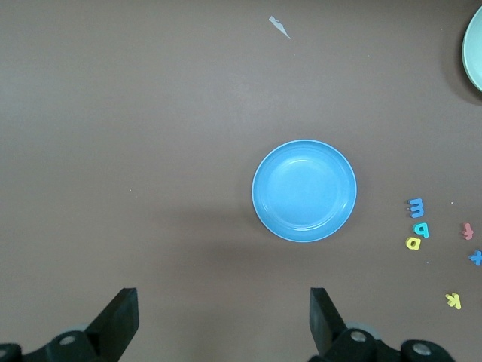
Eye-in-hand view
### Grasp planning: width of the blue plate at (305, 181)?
19.6 centimeters.

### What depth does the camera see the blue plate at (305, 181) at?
56.5 centimeters.

